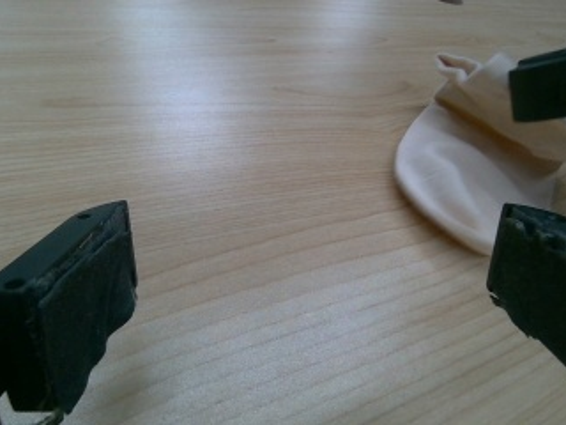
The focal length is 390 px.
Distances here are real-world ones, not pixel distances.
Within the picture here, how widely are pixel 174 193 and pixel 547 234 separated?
4.83 inches

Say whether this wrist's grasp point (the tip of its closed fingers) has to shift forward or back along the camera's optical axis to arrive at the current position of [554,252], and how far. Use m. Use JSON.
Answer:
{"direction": "back", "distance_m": 0.040}

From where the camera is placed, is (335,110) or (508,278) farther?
(335,110)

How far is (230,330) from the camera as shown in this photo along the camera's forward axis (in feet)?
0.395

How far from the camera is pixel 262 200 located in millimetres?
160

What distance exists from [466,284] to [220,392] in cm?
10.4

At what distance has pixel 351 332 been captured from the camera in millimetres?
129

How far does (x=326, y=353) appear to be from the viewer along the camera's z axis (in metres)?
0.122

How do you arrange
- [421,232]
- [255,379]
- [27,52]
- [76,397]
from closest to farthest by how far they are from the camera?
[76,397], [255,379], [421,232], [27,52]

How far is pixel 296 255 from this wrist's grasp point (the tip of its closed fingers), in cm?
3.3

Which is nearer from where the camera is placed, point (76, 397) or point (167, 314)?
point (76, 397)

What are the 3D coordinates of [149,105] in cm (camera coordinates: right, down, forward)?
(-6.5, -5.2, 18.6)

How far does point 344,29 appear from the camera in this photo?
0.298 m

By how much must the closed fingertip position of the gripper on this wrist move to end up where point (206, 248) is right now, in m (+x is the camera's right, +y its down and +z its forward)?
(-0.034, 0.006, 0.025)

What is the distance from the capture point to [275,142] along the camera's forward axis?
0.616 ft

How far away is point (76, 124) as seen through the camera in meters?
0.166

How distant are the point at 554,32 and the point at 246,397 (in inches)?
19.17

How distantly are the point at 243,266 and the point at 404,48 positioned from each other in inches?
9.54

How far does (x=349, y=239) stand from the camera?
0.156 meters

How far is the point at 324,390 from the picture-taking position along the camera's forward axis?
11.4 cm

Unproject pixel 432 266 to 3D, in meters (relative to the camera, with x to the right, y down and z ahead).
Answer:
(0.060, 0.022, 0.156)

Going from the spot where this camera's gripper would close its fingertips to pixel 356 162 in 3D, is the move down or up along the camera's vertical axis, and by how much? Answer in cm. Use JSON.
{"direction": "up", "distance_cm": 3.2}

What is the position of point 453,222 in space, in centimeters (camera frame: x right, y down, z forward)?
(7.4, 0.4, 16.9)

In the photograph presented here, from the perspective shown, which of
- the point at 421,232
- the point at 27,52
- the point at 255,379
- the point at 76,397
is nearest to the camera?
the point at 76,397

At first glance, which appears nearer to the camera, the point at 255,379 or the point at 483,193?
the point at 255,379

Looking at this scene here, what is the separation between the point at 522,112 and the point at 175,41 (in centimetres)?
19.1

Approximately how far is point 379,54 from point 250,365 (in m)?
0.246
